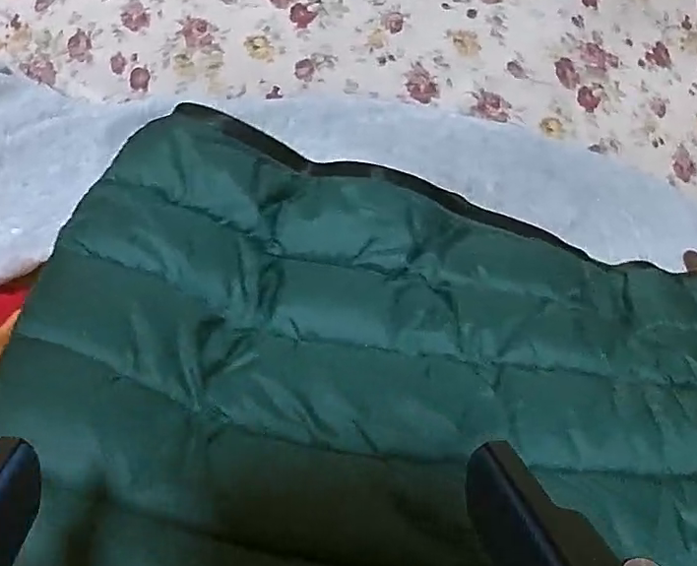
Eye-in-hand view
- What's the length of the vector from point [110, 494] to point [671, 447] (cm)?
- 17.8 cm
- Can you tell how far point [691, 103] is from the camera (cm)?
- 50.1 cm
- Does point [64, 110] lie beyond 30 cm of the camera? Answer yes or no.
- yes
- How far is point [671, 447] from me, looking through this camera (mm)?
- 182 mm
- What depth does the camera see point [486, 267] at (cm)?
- 24.3 cm
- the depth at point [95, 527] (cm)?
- 14.0 cm
